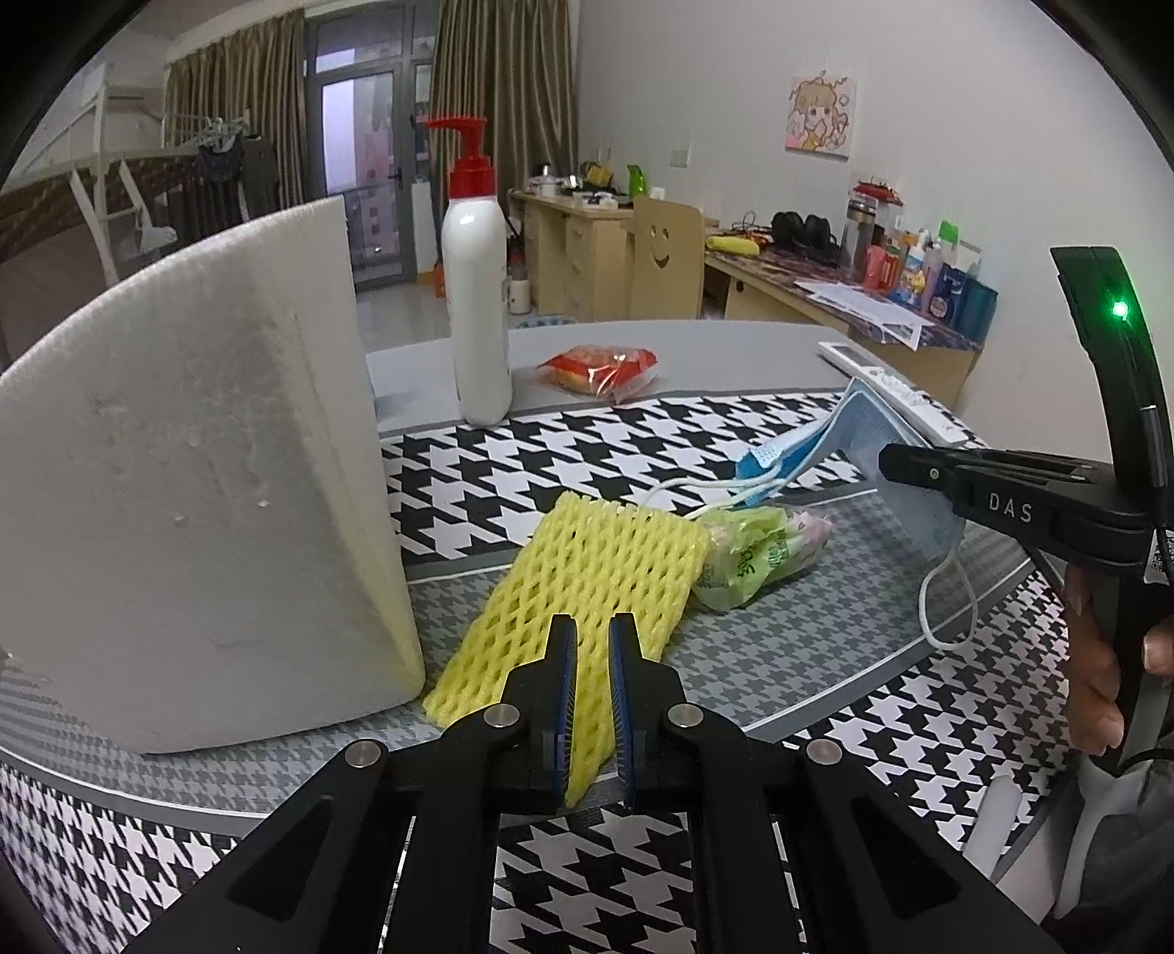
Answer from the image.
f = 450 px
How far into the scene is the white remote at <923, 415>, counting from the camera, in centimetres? 32.2 centimetres
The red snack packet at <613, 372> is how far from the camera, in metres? 0.307 metres
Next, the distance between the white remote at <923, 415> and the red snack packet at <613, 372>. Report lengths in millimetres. 285 millimetres
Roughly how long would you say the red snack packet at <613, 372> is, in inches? 3.3 inches
